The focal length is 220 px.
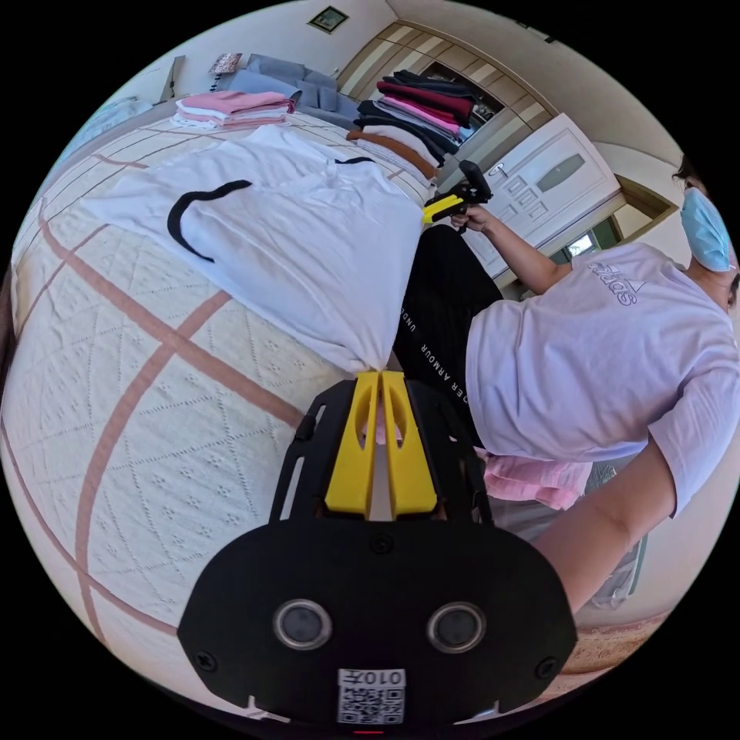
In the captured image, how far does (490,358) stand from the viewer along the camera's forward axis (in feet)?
1.297

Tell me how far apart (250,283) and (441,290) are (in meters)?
0.535

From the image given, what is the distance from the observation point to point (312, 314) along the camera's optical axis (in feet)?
0.579

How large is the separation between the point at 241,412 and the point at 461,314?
0.508 m

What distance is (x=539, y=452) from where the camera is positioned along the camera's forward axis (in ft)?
1.112

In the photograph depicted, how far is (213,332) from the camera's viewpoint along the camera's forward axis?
0.131 m

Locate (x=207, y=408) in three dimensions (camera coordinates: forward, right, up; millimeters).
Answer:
(115, -107, -21)

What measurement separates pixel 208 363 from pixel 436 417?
5.76 inches

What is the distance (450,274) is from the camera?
57.3 cm

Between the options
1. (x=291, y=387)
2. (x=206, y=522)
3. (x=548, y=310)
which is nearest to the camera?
(x=206, y=522)

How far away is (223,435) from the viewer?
0.117 meters

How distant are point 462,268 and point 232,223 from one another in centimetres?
61.3

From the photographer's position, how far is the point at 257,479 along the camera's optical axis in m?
0.123

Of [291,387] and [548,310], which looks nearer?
[291,387]

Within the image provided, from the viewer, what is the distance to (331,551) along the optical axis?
4.4 cm

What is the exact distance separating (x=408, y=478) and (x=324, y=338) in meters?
0.141

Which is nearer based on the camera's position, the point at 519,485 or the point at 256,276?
the point at 256,276

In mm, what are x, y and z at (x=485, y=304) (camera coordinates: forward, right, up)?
(539, 313, 204)

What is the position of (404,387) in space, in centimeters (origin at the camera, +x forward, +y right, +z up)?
(11.3, 1.6, -0.5)

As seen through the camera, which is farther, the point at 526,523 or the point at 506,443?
the point at 526,523

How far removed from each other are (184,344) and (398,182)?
73.9cm

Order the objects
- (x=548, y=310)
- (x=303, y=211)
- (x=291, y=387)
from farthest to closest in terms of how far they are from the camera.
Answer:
(x=548, y=310) > (x=303, y=211) > (x=291, y=387)

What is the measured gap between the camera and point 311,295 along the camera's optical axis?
182 mm
